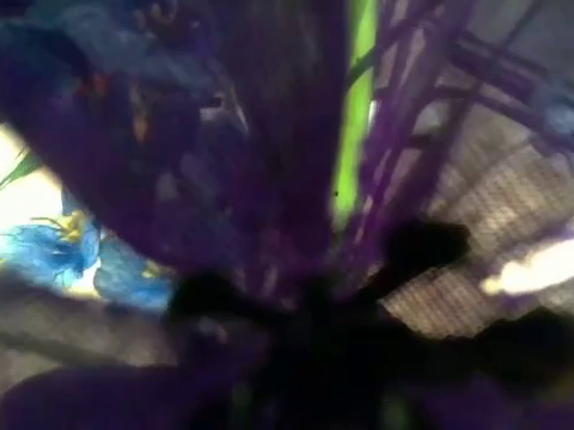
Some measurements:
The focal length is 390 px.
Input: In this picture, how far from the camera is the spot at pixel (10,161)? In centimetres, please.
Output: Around 55.2 cm.
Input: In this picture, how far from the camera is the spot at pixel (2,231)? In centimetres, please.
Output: Around 46.6 cm.
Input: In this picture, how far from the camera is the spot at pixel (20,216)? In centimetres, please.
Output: Around 47.7 cm.
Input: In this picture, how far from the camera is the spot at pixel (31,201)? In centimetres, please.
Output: Around 49.3 cm.
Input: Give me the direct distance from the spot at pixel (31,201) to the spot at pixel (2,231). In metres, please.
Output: Around 0.050 m.
